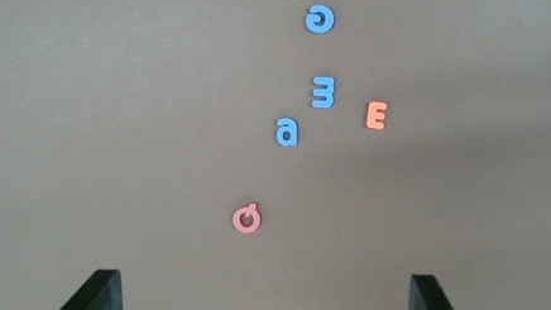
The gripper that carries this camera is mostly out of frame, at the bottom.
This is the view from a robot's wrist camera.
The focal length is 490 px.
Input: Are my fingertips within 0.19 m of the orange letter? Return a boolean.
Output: false
